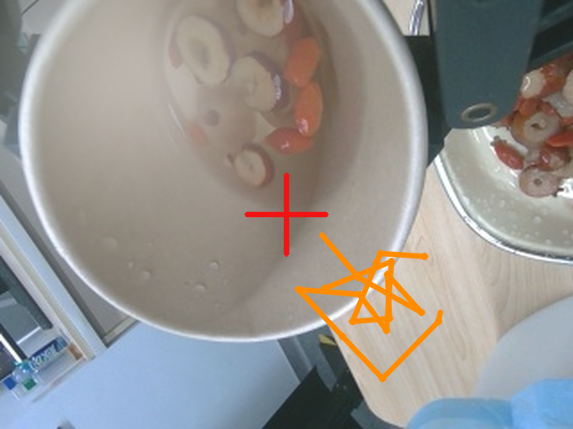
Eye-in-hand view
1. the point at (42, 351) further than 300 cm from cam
No.
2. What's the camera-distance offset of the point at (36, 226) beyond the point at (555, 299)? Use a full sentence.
The point at (36, 226) sits deeper in the scene than the point at (555, 299), by 90.0 cm.
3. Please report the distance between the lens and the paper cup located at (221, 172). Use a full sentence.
Measured from the camera, the paper cup located at (221, 172) is 14.4 cm away.
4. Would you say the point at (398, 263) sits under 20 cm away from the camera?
No.
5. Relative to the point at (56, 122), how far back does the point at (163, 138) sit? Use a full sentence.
The front-to-back separation from the point at (56, 122) back to the point at (163, 138) is 5.4 cm.
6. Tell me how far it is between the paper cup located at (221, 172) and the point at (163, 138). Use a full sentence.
In the real scene, the paper cup located at (221, 172) and the point at (163, 138) are separated by 2.6 cm, point to point.
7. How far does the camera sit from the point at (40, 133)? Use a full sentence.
In camera coordinates, the point at (40, 133) has a depth of 6.9 cm.
